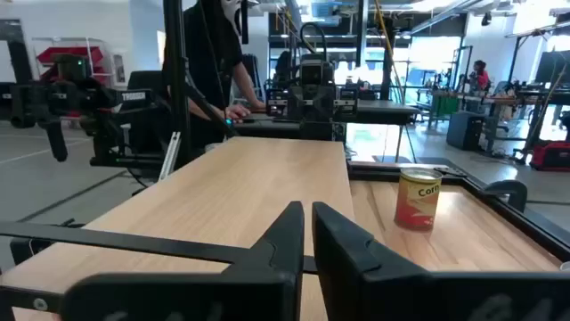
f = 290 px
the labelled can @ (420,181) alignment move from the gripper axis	216 millimeters right, 141 millimeters down
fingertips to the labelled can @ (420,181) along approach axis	340 millimeters
